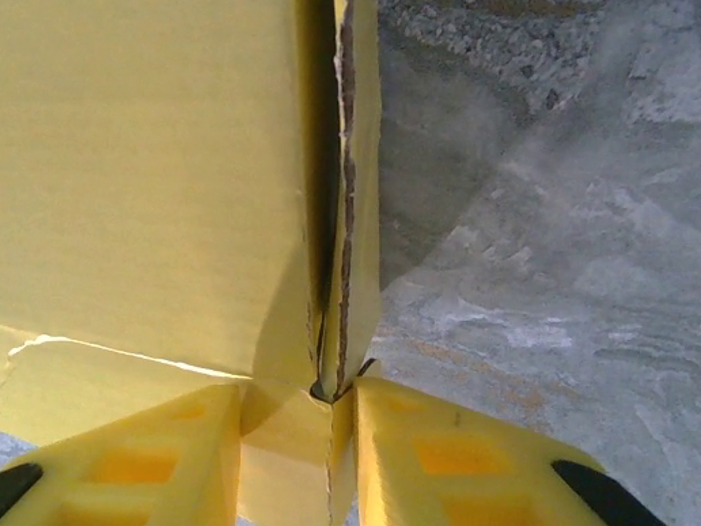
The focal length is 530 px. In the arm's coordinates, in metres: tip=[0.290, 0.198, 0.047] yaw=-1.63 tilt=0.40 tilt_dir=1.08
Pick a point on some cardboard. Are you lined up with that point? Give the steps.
Cardboard: at (116, 140)
Going straight down, the gripper lands at: (297, 406)
Error right in the picture ≈ -0.036 m
Error up in the picture ≈ 0.045 m
Picture right, in the arm's axes = (cos(yaw), sin(yaw)) = (cos(-1.63), sin(-1.63)) = (-0.059, -0.998)
Picture up, in the arm's axes = (-sin(yaw), cos(yaw)) = (0.998, -0.059)
Move = error right × picture right + error up × picture up = -0.036 × (-0.059, -0.998) + 0.045 × (0.998, -0.059) = (0.047, 0.033) m
Goal = tip + move = (0.290, 0.198) + (0.047, 0.033) = (0.337, 0.231) m
Distance to move = √(0.047² + 0.033²) = 0.057 m
Lined up (within 0.02 m)? 0.057 ≥ 0.02, so no
